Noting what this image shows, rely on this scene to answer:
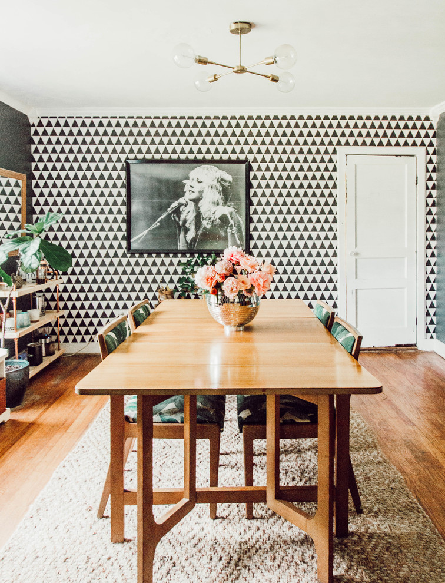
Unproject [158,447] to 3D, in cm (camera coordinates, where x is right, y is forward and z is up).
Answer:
(-38, 259, -93)

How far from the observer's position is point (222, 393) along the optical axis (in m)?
1.38

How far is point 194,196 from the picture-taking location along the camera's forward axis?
4516 mm

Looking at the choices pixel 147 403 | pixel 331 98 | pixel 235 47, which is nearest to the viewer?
pixel 147 403

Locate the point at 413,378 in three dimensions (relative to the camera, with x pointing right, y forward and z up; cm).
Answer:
(167, 377, -76)

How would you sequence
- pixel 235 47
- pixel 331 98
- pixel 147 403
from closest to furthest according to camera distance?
pixel 147 403, pixel 235 47, pixel 331 98

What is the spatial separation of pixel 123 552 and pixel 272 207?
3.56 meters

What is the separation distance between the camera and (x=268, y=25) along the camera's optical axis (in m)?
2.66

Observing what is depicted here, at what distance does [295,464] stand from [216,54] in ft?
9.07

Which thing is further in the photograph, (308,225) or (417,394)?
(308,225)

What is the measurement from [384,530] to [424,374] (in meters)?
2.35

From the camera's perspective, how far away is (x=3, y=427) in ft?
9.30

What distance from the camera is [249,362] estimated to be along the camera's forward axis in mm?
1650

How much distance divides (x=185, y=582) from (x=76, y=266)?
3.60m

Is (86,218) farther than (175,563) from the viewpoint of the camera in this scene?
Yes

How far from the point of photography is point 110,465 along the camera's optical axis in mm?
1721

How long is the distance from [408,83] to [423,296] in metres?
2.13

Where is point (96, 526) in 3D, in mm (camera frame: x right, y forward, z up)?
(-544, 1864, -1013)

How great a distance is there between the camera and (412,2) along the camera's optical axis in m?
2.41

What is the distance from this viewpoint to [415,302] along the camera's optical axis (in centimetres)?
466

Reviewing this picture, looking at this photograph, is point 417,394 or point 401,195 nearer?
point 417,394

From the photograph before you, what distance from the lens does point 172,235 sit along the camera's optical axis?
455 centimetres

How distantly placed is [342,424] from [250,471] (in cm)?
46
